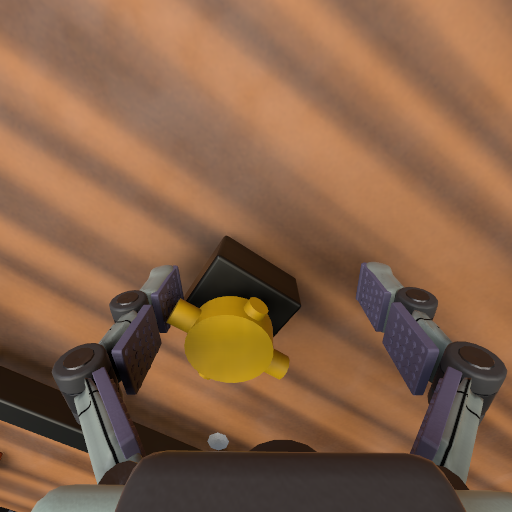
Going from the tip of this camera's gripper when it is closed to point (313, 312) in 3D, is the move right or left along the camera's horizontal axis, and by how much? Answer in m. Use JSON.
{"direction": "right", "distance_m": 0.031}

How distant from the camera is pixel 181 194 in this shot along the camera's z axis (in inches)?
5.72

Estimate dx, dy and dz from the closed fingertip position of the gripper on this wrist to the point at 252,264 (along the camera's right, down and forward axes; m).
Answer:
(-0.009, -0.012, 0.003)

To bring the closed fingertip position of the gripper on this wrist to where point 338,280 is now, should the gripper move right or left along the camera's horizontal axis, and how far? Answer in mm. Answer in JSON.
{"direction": "right", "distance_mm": 44}

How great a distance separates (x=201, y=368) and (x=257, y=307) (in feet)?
0.135

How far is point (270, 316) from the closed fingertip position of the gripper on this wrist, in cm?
1.6

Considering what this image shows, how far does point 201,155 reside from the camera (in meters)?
0.137

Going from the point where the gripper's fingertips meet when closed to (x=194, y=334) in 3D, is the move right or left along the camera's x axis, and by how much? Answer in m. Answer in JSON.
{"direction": "left", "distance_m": 0.034}

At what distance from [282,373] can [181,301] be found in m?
0.058

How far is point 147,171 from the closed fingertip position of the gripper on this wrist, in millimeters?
89

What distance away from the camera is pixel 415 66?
0.388 feet

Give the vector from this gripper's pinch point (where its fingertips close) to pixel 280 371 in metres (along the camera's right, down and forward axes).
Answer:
(0.005, 0.038, -0.014)

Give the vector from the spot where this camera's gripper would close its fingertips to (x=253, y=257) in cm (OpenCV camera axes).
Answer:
(-0.8, -1.5, 1.1)

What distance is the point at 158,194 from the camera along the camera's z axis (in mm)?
146

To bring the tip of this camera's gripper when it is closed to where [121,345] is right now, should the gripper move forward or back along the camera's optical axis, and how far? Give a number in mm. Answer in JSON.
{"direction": "back", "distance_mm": 49}

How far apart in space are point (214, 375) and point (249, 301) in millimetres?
42

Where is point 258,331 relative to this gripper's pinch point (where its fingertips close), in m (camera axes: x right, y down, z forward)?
(-0.006, 0.016, -0.025)

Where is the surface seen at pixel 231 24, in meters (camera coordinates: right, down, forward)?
(-0.011, -0.099, 0.114)

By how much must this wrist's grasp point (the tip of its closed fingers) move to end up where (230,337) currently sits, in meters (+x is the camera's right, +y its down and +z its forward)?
(-0.018, 0.019, -0.023)

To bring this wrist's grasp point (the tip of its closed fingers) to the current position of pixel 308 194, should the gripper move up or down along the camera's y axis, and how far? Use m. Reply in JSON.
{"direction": "up", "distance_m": 0.049}
